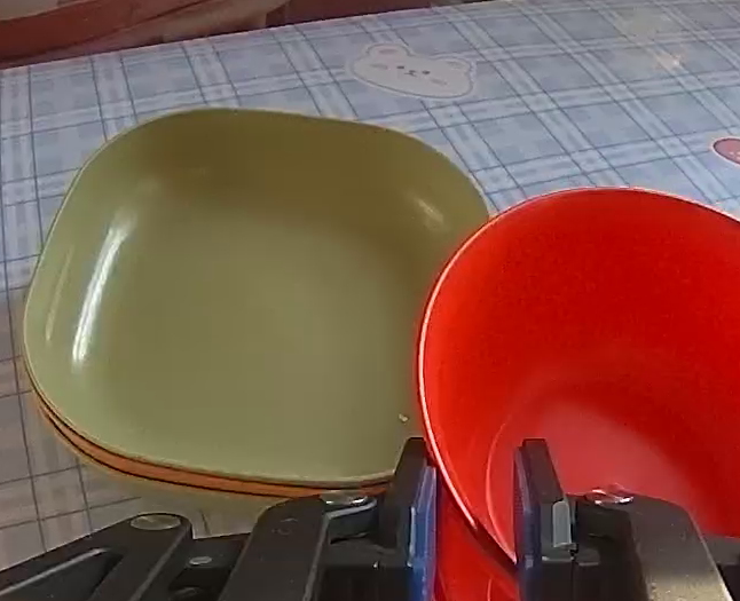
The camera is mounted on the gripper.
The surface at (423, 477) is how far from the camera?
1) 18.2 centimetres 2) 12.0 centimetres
2)
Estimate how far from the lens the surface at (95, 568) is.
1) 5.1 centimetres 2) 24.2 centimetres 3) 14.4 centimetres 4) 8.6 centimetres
4)
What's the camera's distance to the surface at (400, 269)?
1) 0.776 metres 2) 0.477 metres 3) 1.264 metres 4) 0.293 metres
4)
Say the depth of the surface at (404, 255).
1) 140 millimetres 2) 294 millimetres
2)
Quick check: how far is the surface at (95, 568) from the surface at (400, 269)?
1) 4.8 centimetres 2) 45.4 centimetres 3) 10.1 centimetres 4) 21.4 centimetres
4)
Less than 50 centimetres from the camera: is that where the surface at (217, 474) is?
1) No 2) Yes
2)
